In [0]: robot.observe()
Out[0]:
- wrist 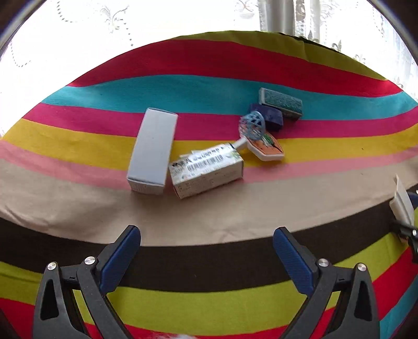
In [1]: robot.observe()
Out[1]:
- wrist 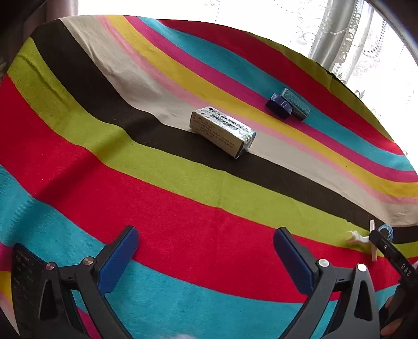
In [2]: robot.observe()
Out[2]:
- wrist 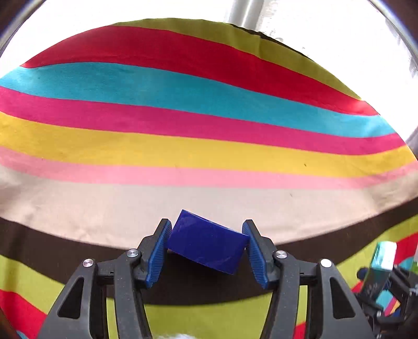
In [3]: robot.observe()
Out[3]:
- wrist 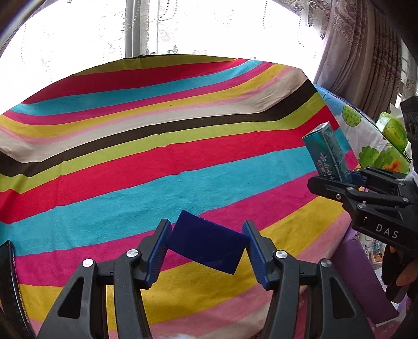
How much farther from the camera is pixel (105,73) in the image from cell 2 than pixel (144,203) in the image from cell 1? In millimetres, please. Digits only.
52
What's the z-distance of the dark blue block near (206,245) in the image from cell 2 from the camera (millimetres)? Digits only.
94
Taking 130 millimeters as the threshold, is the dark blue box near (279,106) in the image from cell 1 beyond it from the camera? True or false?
True.
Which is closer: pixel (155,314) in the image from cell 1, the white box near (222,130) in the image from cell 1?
pixel (155,314) in the image from cell 1
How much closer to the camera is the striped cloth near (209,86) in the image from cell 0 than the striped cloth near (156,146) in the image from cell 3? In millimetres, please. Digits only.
33
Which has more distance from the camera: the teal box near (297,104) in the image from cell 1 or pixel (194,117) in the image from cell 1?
teal box near (297,104) in the image from cell 1
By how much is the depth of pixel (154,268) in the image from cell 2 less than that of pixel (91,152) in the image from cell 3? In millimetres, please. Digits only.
158
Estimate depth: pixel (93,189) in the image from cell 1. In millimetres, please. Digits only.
123
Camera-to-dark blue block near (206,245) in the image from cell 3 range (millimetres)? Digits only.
94
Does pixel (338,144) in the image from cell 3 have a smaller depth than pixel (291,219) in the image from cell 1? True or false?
True.
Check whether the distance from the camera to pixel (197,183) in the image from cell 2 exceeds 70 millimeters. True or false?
True.
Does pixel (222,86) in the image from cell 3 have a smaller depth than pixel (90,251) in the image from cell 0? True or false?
False.
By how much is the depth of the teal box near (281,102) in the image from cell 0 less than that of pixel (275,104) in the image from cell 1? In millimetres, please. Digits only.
59
